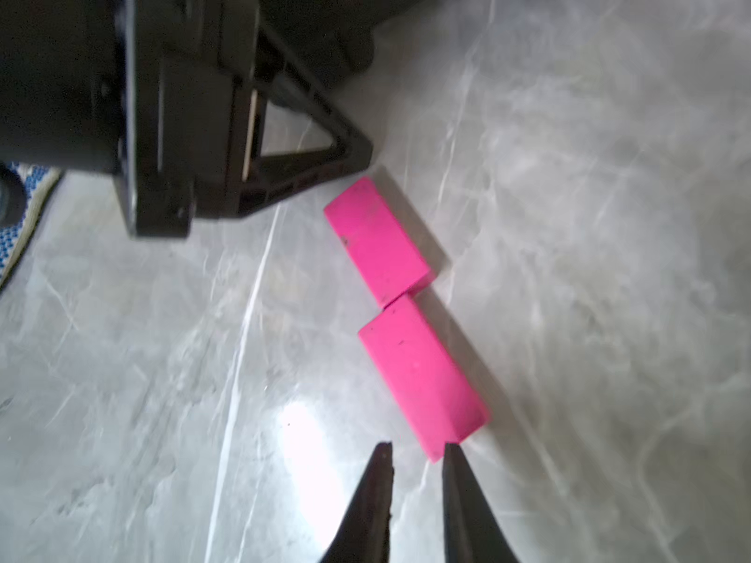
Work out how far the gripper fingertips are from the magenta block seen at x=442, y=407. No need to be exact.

About 3 centimeters

